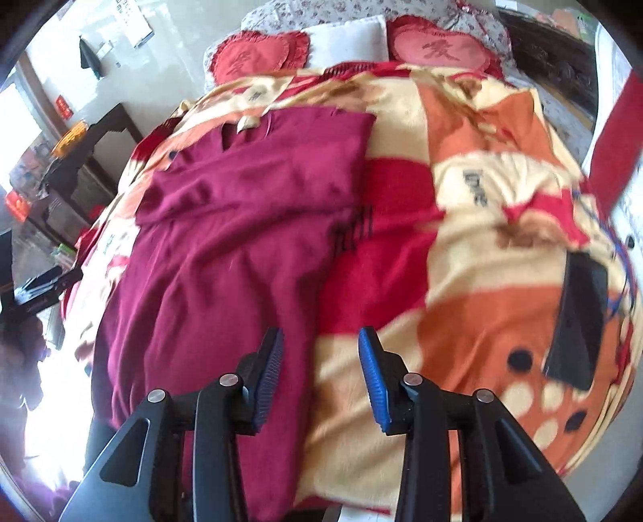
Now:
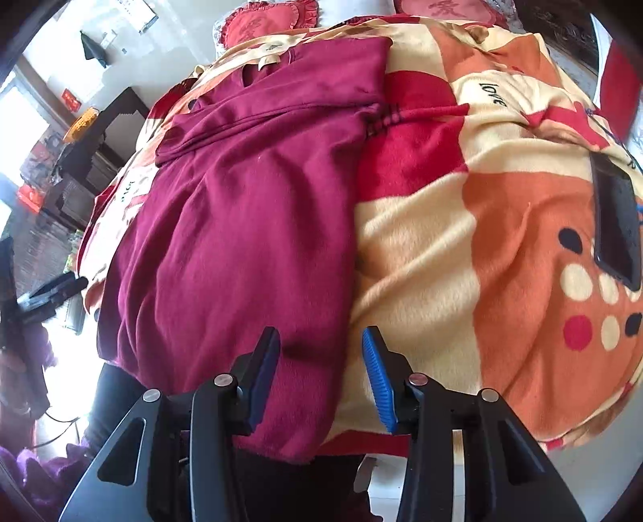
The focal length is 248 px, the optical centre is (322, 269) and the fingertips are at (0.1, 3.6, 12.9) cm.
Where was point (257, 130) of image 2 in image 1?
[230, 224]
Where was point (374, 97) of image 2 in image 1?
[348, 201]
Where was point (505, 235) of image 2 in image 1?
[451, 368]
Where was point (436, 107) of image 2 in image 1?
[411, 212]
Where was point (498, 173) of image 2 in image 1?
[459, 298]
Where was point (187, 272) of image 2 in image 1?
[172, 369]
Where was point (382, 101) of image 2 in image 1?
[355, 204]
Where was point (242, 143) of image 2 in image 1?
[215, 239]
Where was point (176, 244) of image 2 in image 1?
[159, 337]
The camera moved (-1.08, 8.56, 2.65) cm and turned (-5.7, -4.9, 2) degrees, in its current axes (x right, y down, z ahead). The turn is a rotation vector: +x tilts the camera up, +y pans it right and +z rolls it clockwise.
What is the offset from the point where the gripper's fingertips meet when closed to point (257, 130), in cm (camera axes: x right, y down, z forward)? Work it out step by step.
Match in image 1: (230, 224)
Lens distortion: too large to triangulate
Depth ≈ 24.8 cm
Right of the camera ≈ -7.5 cm
Down from the camera ≈ -16.2 cm
From the fingertips = (right, down, depth) - fingertips = (-7.5, -16.2, 24.8) - (0.1, 3.6, 12.9) = (-7.6, -19.8, 11.9) cm
If I closed now, would that point be between the fingertips? no
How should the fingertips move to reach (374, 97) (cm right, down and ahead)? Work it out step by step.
Match in image 1: (348, 201)
Lens distortion: too large to triangulate
Depth ≈ 20.9 cm
Right of the camera ≈ 5.5 cm
Down from the camera ≈ -18.0 cm
From the fingertips = (right, down, depth) - fingertips = (5.5, -18.0, 20.9) - (0.1, 3.6, 12.9) = (5.4, -21.6, 8.0) cm
If I closed now, would that point be between the fingertips? no
